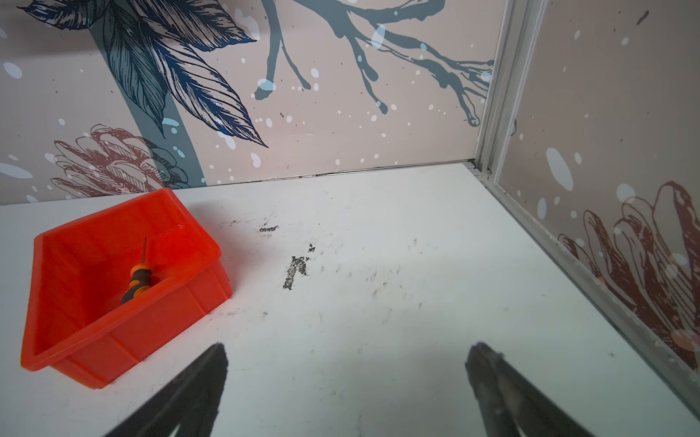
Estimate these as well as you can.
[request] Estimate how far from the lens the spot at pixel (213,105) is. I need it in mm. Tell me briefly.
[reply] Maybe 441 mm.
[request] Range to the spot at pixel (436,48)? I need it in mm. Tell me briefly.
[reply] Somewhere near 400 mm.
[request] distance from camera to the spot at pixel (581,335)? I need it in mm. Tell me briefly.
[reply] Roughly 204 mm from the viewpoint.
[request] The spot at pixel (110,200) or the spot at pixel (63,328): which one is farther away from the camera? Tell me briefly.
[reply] The spot at pixel (110,200) is the more distant one.
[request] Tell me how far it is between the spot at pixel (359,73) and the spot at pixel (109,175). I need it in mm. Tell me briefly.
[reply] Around 531 mm.
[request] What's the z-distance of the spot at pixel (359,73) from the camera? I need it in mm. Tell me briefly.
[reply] Depth: 419 mm.
